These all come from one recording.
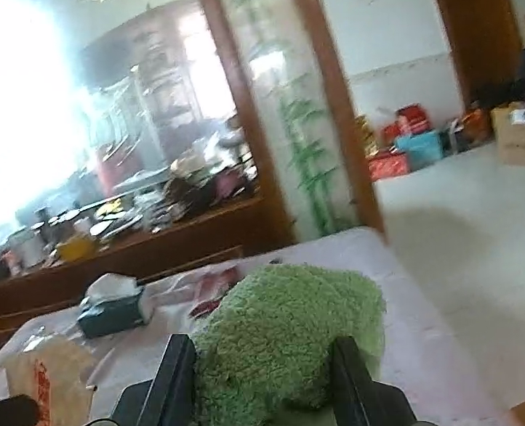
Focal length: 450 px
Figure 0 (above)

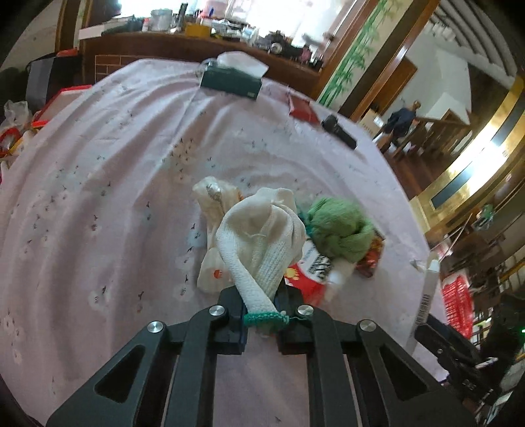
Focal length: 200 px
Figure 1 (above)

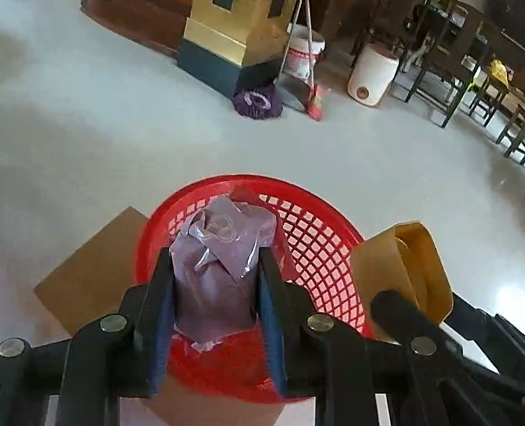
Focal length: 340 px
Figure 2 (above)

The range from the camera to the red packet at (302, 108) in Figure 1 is 49 cm.
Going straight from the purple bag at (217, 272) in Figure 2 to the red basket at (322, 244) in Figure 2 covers 26 cm.
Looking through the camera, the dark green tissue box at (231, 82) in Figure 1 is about 40 cm away.
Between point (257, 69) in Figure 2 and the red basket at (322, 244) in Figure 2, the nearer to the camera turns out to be the red basket at (322, 244) in Figure 2.
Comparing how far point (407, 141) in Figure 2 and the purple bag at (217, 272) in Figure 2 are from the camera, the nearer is the purple bag at (217, 272) in Figure 2.
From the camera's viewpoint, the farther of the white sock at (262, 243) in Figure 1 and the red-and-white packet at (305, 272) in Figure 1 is the red-and-white packet.
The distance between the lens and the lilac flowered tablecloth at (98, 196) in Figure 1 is 18 cm.
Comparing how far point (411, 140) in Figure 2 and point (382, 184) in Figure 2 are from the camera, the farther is point (411, 140) in Figure 2.
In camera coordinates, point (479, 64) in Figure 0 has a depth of 443 cm.
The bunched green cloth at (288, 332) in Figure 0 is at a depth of 12 cm.
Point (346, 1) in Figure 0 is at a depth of 430 cm.
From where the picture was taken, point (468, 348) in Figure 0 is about 157 cm away.
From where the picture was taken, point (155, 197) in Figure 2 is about 130 cm away.
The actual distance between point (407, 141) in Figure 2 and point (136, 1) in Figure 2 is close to 228 cm.
